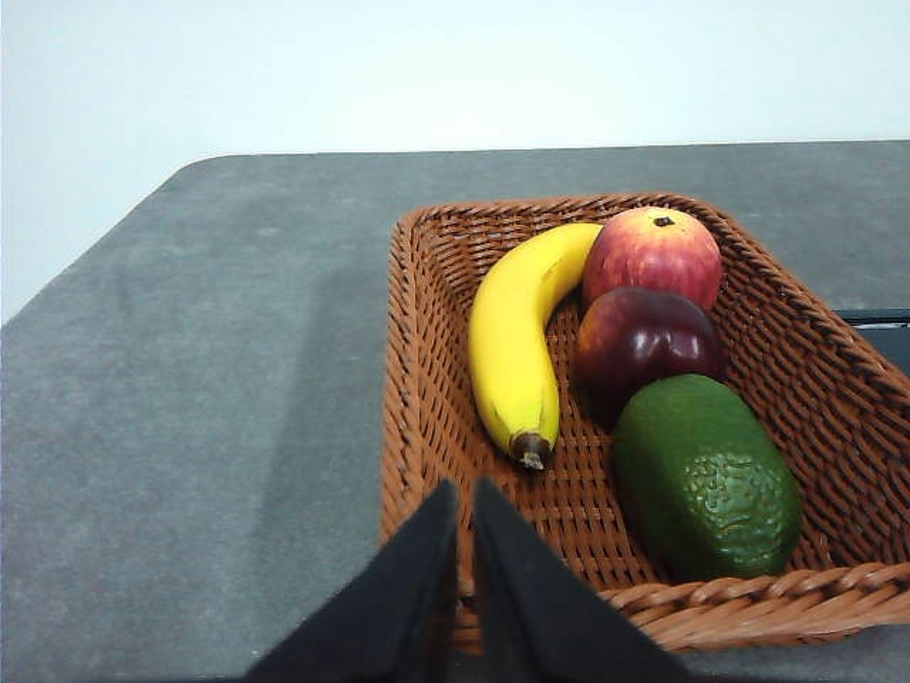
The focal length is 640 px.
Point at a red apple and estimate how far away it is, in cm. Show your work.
Location: (656, 248)
Opposite edges: (588, 257), (720, 258)
Size in the image = √((720 − 588)² + (258 − 257)²) = 132 px
Physical size ≈ 6.6 cm
Depth = focal length × physical size ÷ size in the image = 640 × 6.6 ÷ 132 = 32.0 cm
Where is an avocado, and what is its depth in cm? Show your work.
Location: (708, 491)
Opposite edges: (633, 528), (771, 443)
Size in the image = √((771 − 633)² + (528 − 443)²) = 162 px
Physical size ≈ 5.8 cm
Depth = focal length × physical size ÷ size in the image = 640 × 5.8 ÷ 162 = 22.9 cm
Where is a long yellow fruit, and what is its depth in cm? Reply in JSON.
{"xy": [514, 377], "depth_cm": 27.3}
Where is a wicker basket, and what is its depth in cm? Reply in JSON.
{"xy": [829, 399], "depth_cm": 26.9}
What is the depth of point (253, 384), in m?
0.346
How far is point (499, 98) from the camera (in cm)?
65.8
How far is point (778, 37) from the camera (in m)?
0.634
